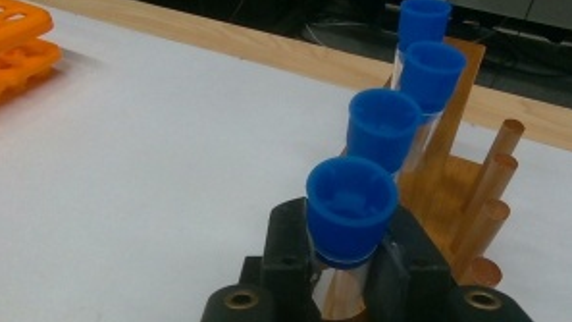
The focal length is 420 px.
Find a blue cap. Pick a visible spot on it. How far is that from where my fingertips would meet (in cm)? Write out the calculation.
Where the fingertips would meet: at (328, 245), depth ≈ 11.2 cm
Blue cap: at (351, 207), depth ≈ 7.9 cm
Ahead = object depth - fingertip depth = 7.9 - 11.2 = -3.3 cm
Right of the fingertips ≈ 0.2 cm
Down from the fingertips ≈ -1.0 cm
Total distance = sqrt(ahead^2 + right^2 + down^2) = sqrt((-3.3)^2 + 0.2^2 + (-1.0)^2) = 3.5 cm
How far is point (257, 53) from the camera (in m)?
0.420
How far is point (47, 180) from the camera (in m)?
0.258
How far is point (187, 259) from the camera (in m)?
0.220
